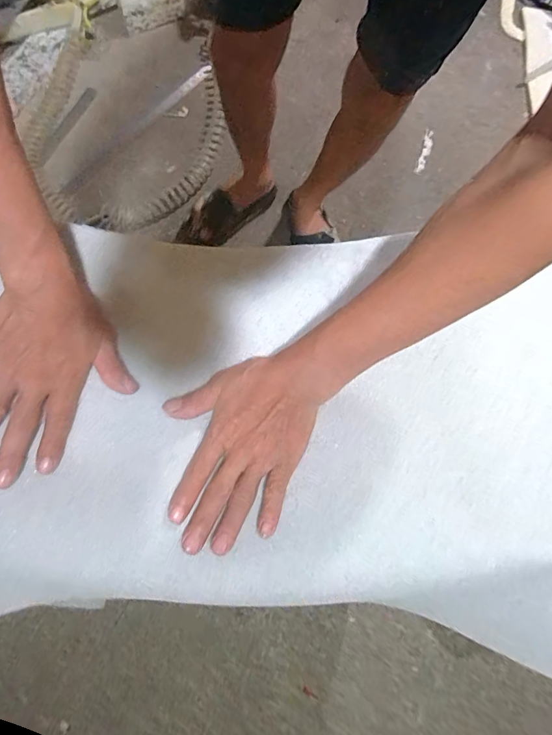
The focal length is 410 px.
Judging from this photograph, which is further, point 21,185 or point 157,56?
point 157,56

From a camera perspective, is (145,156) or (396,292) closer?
(396,292)

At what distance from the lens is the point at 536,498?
0.363 m

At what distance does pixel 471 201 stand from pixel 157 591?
35.4 centimetres

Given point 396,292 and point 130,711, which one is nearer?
point 396,292

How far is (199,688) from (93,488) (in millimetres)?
735

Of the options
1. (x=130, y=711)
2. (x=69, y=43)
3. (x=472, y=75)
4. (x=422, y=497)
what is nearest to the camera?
(x=422, y=497)

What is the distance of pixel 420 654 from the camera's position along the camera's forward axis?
3.097ft

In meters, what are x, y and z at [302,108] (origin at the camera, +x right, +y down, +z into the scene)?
(0.065, -0.712, 1.061)

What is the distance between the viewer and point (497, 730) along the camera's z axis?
951mm

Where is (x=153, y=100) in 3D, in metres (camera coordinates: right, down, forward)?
(-0.355, -0.770, 1.051)

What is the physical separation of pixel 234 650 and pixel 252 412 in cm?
72.9

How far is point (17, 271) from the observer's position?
0.287m

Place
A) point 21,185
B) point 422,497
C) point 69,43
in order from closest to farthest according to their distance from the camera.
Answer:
point 21,185 < point 422,497 < point 69,43

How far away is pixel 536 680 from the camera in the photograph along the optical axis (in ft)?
3.196

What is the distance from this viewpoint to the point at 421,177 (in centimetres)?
110.5

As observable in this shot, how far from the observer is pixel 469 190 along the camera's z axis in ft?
0.901

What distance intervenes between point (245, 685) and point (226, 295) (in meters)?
0.822

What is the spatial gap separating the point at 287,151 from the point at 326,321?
0.930 metres

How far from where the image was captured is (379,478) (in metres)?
0.372

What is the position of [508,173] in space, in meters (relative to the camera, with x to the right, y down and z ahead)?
(0.133, -0.118, 0.254)

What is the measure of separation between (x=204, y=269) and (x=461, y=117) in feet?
3.611

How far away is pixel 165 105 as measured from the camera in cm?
103.9
